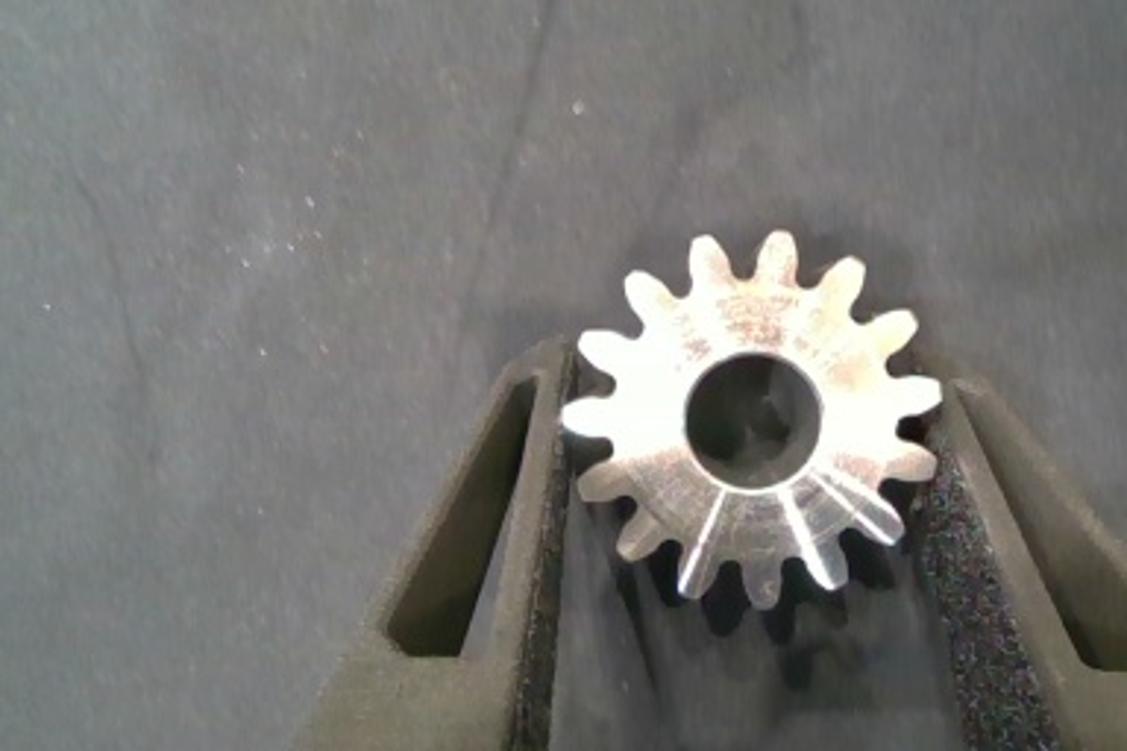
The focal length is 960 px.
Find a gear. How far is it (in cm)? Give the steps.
Position in the image: (790, 479)
Endpoints: (625, 293), (870, 538)
Span in the image = sqrt((870 - 625)**2 + (538 - 293)**2) = 346 px
Real span ~ 4.1 cm
Distance = focal length * real span / span in the image = 960 * 4.1 / 346 = 11.4 cm
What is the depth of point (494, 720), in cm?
7.1
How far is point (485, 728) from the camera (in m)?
0.071
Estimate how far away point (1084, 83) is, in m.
0.127
